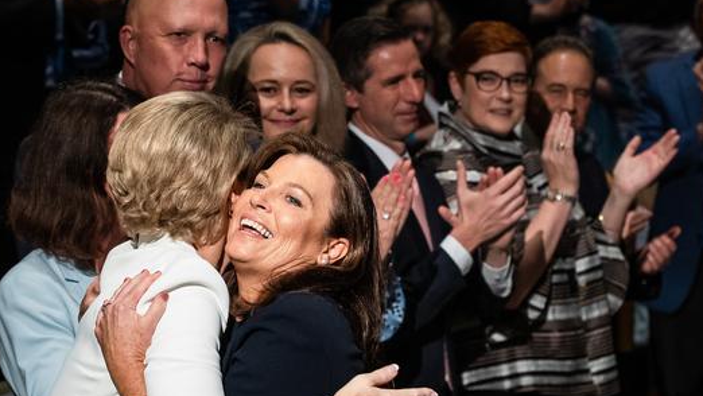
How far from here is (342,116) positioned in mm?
4323

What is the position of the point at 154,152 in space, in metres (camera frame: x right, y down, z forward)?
(-0.38, -0.09, 2.76)

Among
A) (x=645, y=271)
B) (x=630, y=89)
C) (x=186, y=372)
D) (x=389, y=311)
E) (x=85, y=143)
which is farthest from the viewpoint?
(x=630, y=89)

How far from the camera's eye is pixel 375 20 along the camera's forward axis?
478cm

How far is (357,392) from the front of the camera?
2.54 metres

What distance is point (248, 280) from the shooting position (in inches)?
110

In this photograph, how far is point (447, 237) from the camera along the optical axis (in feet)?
14.2

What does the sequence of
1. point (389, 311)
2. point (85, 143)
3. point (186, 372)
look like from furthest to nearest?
point (389, 311) → point (85, 143) → point (186, 372)

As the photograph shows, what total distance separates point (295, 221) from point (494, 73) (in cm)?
231

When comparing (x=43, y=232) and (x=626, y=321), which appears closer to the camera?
(x=43, y=232)

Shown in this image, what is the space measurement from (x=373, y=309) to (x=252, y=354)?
1.10 ft

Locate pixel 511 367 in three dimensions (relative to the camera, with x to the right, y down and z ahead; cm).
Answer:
(51, 54, 456)

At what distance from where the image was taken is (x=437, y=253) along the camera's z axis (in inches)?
168

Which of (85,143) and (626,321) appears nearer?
(85,143)

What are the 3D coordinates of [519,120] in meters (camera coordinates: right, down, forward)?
(0.58, -0.27, 4.95)

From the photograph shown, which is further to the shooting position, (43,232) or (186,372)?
(43,232)

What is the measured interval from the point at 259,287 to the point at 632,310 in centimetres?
381

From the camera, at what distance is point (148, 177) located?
9.04 ft

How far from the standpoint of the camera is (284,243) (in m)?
2.77

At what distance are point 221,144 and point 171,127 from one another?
0.36 ft

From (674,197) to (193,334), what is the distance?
12.8ft

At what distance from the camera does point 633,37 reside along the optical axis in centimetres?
734

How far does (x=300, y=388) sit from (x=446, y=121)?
7.82ft
